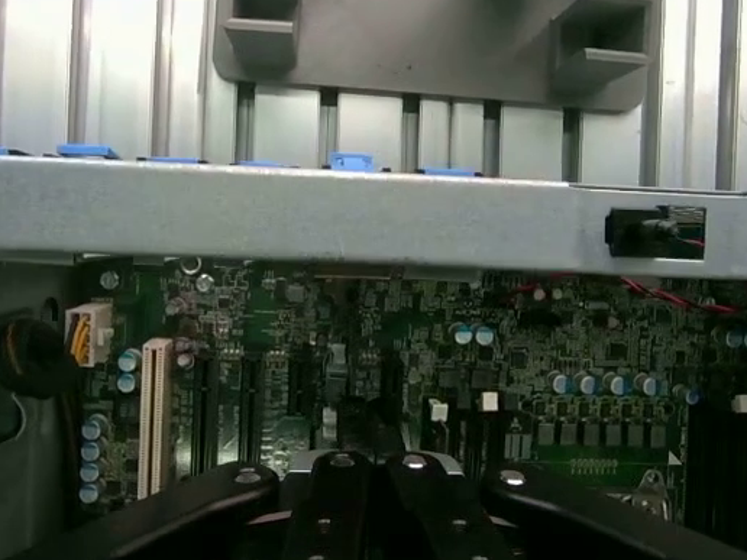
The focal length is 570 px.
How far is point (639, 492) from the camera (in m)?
0.259
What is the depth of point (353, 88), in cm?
27.3
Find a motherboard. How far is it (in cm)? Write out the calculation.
Pixel: (262, 362)
Endpoints: (86, 384), (731, 393)
Apparent size = sqrt((731 - 86)^2 + (393 - 384)^2) = 645 px
Physical size: about 29.0 cm
Depth = focal length * physical size / apparent size = 570 * 29.0 / 645 = 25.6 cm
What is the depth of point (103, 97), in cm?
26.8
